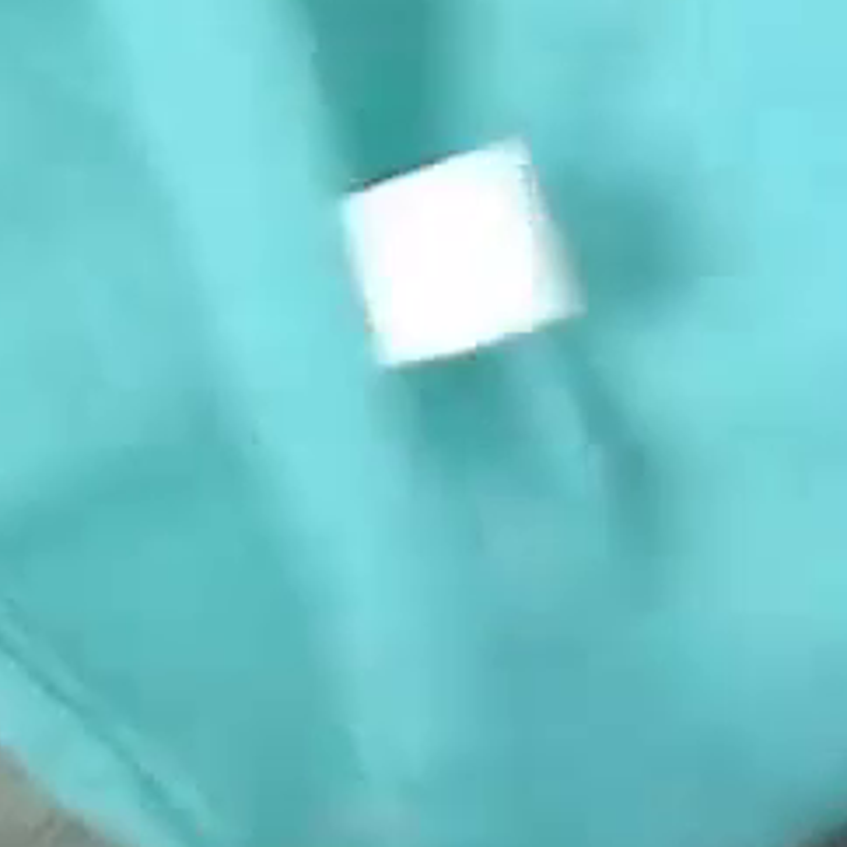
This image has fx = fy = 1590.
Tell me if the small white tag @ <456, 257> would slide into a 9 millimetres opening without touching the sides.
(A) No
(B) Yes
A
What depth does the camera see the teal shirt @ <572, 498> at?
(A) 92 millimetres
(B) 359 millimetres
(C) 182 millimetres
C
